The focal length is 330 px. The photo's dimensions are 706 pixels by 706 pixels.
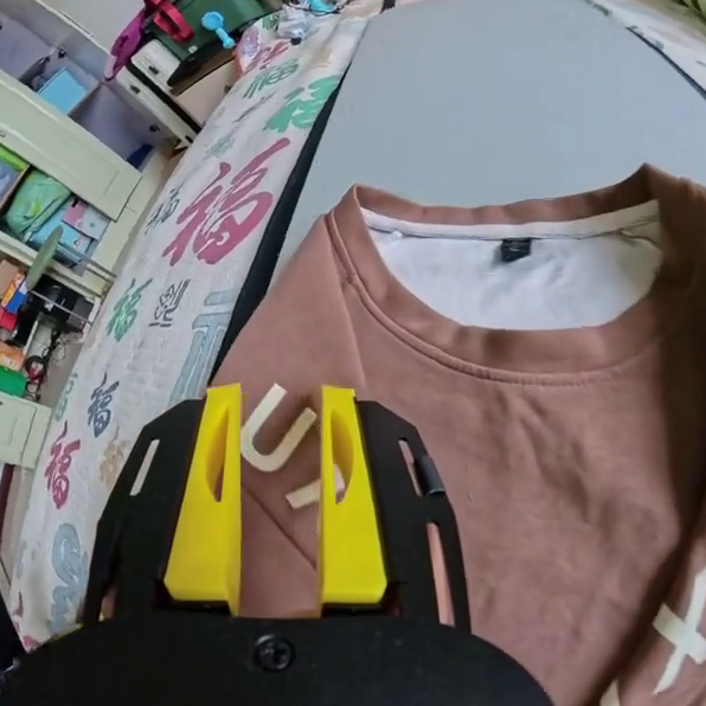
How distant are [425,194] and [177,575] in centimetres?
28.1

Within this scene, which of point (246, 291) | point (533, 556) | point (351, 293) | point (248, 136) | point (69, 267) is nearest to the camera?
point (533, 556)

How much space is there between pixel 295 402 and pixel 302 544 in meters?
0.086

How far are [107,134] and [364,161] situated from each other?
264.8 cm

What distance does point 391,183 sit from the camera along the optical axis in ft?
0.903

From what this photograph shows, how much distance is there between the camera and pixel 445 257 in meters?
0.217

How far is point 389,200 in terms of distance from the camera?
0.237 meters

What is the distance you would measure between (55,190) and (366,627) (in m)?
2.434

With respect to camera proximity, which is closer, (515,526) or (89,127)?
(515,526)

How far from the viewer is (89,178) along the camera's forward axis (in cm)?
153.4

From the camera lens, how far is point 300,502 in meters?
0.182

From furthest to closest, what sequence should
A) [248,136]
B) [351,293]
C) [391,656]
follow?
1. [248,136]
2. [351,293]
3. [391,656]

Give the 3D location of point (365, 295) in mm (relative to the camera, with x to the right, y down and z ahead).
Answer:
(9, -37, 219)

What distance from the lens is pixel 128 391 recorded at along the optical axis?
333 millimetres

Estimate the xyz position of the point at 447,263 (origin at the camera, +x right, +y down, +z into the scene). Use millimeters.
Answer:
(62, -58, 215)

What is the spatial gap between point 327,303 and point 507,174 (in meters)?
0.173

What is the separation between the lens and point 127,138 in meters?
1.877

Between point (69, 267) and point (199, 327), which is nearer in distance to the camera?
point (199, 327)

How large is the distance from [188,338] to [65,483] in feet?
0.995

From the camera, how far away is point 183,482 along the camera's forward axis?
70 millimetres

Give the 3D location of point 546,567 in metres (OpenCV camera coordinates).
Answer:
(0.094, 0.091, 0.121)

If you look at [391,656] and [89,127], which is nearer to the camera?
[391,656]

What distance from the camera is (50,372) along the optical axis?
5.591 feet
